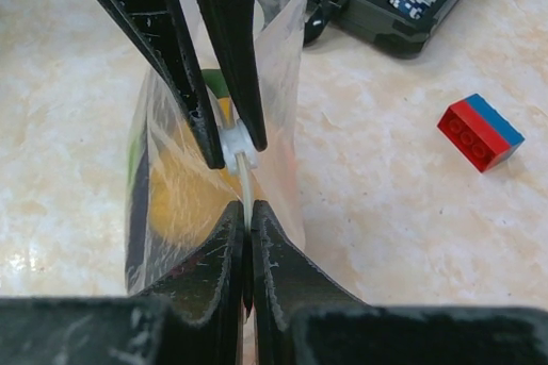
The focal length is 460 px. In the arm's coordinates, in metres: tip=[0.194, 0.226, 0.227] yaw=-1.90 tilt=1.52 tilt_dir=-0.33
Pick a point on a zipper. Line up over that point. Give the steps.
Zipper: at (242, 170)
Where the gripper would land: (224, 363)
Offset right in the image ≈ -0.004 m
Offset up in the image ≈ 0.002 m
Image right, in the arm's axes = (cos(yaw), sin(yaw)) = (cos(-1.90), sin(-1.90)) = (-0.323, -0.946)
Image up, in the arm's axes = (-sin(yaw), cos(yaw)) = (0.946, -0.323)
Move = offset right × image right + offset up × image up = -0.004 × (-0.323, -0.946) + 0.002 × (0.946, -0.323) = (0.003, 0.003) m
New position = tip + move = (0.194, 0.226) + (0.003, 0.003) = (0.197, 0.229) m
Length of the move = √(0.003² + 0.003²) = 0.004 m
Lined up before moving (within 0.02 m)? 0.004 < 0.02, so yes
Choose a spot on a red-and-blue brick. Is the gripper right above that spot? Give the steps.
Red-and-blue brick: at (481, 132)
Where the gripper would land: (224, 363)
Offset right in the image ≈ 0.224 m
Offset up in the image ≈ 0.192 m
Image right, in the arm's axes = (cos(yaw), sin(yaw)) = (cos(-1.90), sin(-1.90)) = (-0.323, -0.946)
Image up, in the arm's axes = (-sin(yaw), cos(yaw)) = (0.946, -0.323)
Move = offset right × image right + offset up × image up = 0.224 × (-0.323, -0.946) + 0.192 × (0.946, -0.323) = (0.109, -0.274) m
New position = tip + move = (0.194, 0.226) + (0.109, -0.274) = (0.303, -0.048) m
Length of the move = √(0.109² + (-0.274)²) = 0.295 m
Lined up (within 0.02 m)? 0.295 ≥ 0.02, so no
